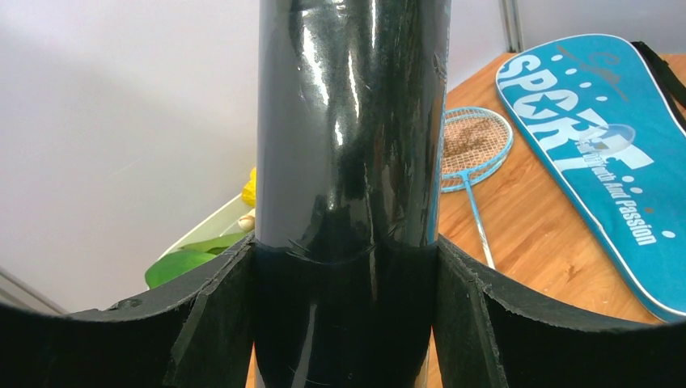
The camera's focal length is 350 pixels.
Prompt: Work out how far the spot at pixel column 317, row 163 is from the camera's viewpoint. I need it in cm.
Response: 9.7

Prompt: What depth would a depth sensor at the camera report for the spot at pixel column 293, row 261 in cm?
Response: 10.3

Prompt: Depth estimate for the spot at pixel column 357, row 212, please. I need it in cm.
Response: 9.8

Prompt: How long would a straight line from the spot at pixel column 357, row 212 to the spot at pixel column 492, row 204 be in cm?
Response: 46.8

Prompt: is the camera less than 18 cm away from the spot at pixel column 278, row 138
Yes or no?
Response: Yes.

